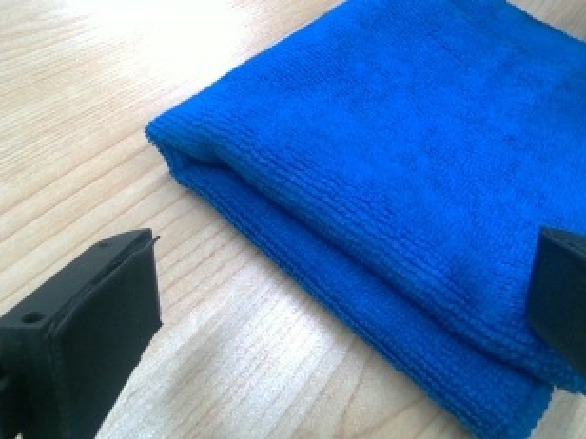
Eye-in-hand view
The spot at pixel (375, 253) is how far from the camera? Use cm.
approx. 11.3 cm
What's the camera's distance to the spot at pixel (189, 407)? Use cm.
approx. 11.3 cm
Quick one: how much further out is the spot at pixel (111, 33) than the spot at pixel (252, 287)? Use cm.
approx. 7.1 cm
Kindly provide the distance between the spot at pixel (252, 287) and the spot at pixel (263, 430). Use cm.
approx. 4.1 cm
How far away from the viewer does the spot at pixel (263, 430) sit? Use cm.
approx. 11.0 cm
What is the depth value of the spot at pixel (371, 325)? Use cm.
approx. 11.5 cm
What's the z-distance of the spot at pixel (267, 151) from the camera? Use cm.
approx. 12.6 cm
distance from the spot at pixel (267, 151) to the spot at pixel (111, 33)? Use cm.
approx. 13.3 cm
